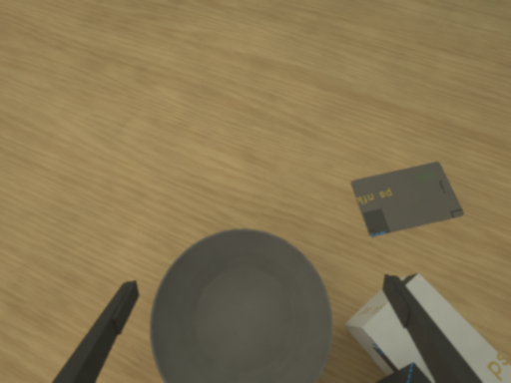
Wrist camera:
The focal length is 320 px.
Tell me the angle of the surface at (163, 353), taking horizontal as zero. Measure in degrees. 62°
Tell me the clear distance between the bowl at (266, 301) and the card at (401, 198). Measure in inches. 2.9 in
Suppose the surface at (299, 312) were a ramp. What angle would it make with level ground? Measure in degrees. 47°
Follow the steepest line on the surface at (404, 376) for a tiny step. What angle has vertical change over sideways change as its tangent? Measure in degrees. 89°
